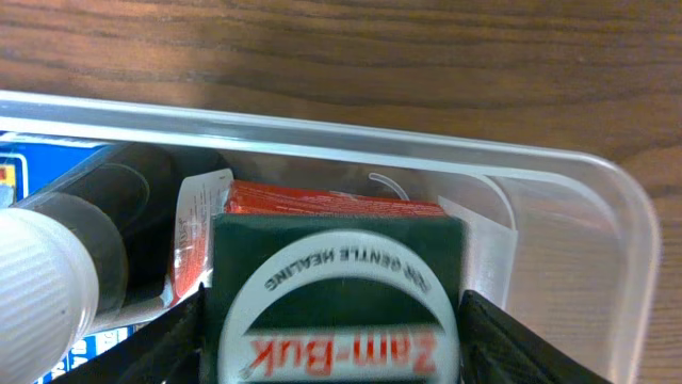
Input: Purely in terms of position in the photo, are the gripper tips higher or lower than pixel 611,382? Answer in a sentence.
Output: In the photo, the gripper tips appear higher than pixel 611,382.
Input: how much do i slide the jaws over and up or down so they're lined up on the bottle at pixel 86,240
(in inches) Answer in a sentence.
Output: Move 1.9in to the left and 1.4in up to align with the bottle at pixel 86,240.
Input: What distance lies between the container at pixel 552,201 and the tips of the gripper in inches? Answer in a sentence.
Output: It's 5.1in.
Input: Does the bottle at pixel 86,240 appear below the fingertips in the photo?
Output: No.
